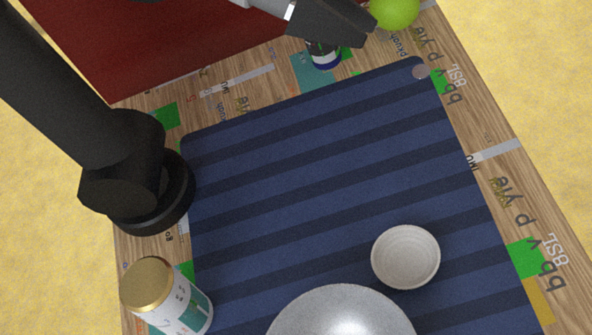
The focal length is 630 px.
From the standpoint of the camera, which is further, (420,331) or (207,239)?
(207,239)

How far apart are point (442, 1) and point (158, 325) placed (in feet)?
5.21

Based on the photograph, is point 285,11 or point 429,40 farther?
point 429,40

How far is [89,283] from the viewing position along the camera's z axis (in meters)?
1.80

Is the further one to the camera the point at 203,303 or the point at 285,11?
the point at 203,303

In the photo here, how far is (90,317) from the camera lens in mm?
1739

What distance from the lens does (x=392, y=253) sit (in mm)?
749

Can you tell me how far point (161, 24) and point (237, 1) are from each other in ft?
1.30

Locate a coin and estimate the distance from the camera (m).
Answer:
(421, 71), 0.882 m

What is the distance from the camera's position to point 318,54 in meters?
0.91

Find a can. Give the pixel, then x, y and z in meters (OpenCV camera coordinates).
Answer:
(165,298), at (-0.140, 0.140, 0.670)

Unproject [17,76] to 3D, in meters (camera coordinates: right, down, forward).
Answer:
(-0.279, -0.091, 0.629)

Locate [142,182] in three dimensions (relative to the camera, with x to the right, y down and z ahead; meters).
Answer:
(-0.189, 0.018, 0.771)

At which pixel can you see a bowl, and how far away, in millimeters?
[405,257], 742 millimeters

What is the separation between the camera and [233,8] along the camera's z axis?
3.286 ft

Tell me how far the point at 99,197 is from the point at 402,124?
40.8cm

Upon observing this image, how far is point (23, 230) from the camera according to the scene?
197.5cm

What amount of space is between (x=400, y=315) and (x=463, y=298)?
0.09 metres

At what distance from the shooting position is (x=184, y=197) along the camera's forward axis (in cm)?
85.2

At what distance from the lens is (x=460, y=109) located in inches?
32.84
